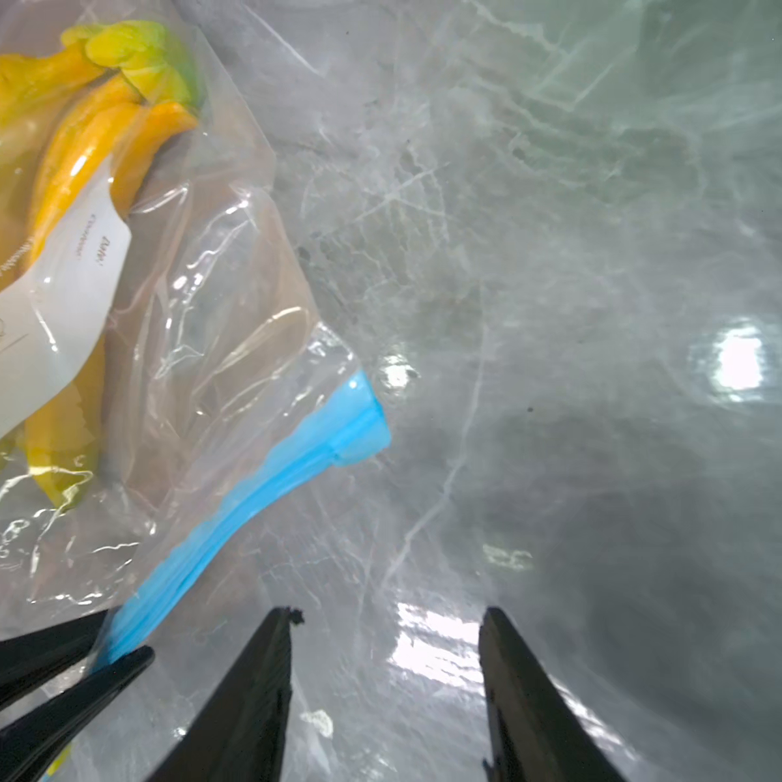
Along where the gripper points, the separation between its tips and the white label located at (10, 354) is 0.11 m.
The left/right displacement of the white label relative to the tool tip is 0.16 m left.
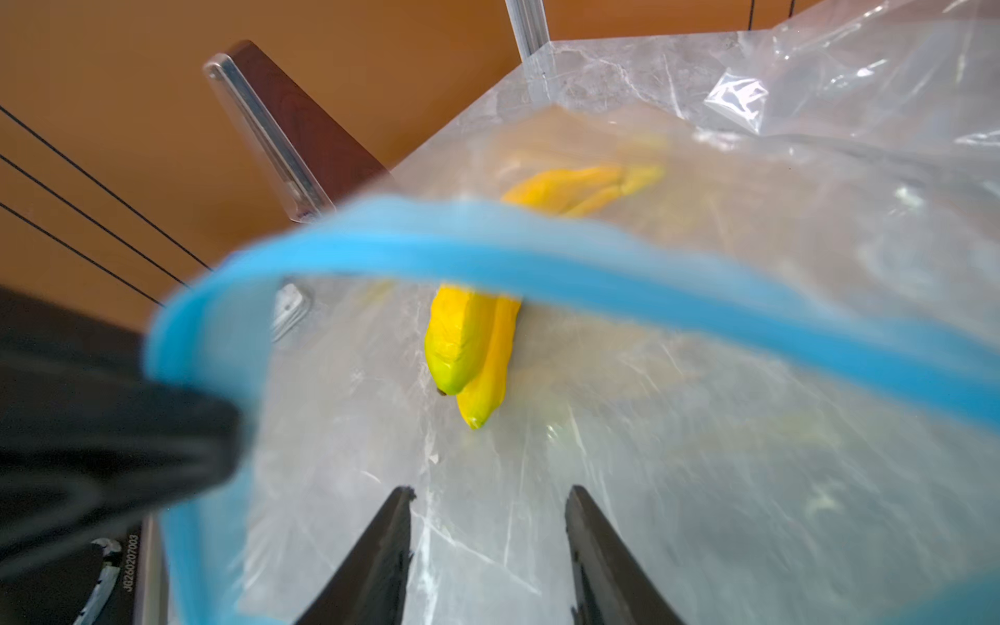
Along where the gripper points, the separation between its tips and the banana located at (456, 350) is 0.09 m.
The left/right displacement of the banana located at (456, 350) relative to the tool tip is 0.02 m left.
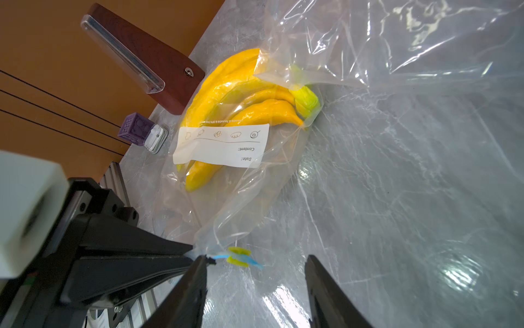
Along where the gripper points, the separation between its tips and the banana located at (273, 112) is 0.15 m.
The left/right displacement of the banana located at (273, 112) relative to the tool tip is 0.02 m right.
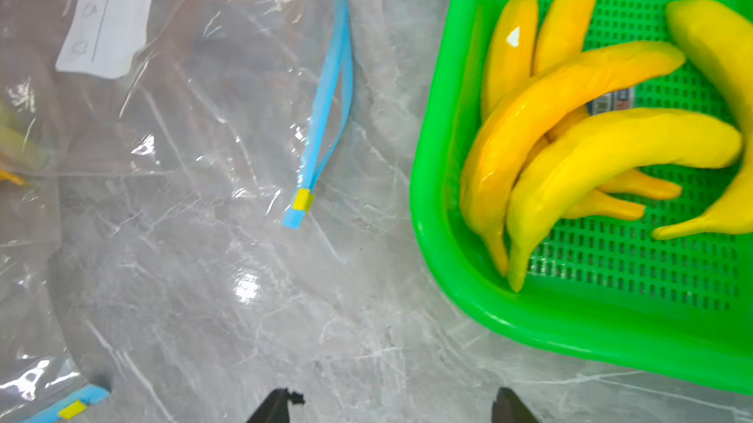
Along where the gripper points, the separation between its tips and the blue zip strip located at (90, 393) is 0.10 m.
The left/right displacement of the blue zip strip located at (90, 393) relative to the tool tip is 0.21 m left.
